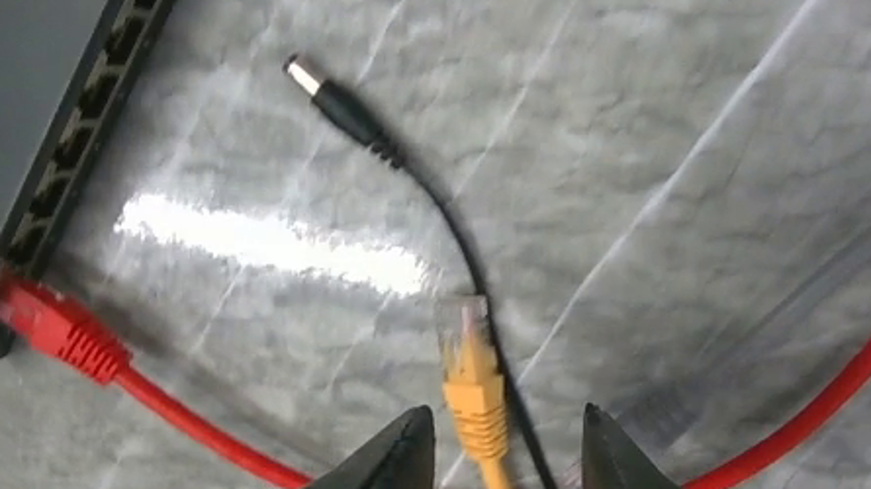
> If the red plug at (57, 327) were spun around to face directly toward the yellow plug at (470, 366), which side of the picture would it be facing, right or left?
Right.
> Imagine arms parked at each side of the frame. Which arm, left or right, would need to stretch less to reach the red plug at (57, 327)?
Left.
